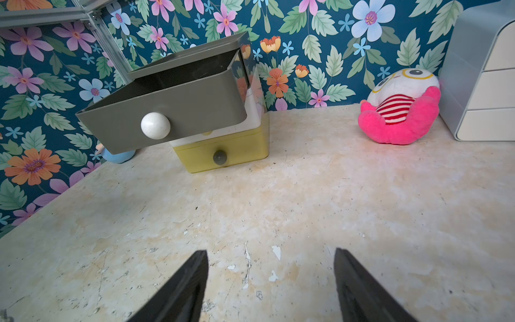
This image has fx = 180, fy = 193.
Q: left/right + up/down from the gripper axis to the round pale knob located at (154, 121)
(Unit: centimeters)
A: Left 12.7 centimeters, up 3.1 centimeters.
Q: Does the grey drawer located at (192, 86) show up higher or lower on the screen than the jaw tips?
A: Higher.
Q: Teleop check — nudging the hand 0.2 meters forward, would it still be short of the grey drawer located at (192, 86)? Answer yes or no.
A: No.
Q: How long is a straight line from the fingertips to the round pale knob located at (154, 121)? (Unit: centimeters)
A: 18.7 centimeters.
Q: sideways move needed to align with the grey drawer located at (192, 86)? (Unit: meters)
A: Left 0.082 meters.
